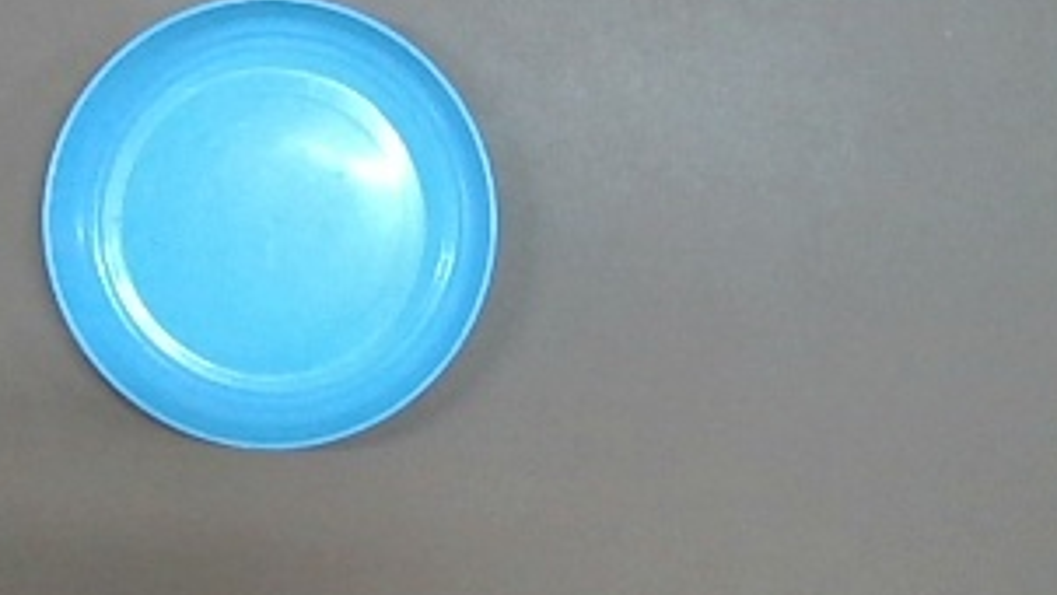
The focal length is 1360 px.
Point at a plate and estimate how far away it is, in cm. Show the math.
Pixel: (274, 180)
Edges: (43, 220), (495, 220)
Span in pixels = 495 − 43 = 452 px
True span ≈ 19.7 cm
Depth = focal length × true span / span in pixels = 1360 × 19.7 / 452 = 59.3 cm
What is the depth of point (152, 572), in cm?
62.0
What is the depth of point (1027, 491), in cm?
61.7
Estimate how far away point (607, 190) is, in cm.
60.7
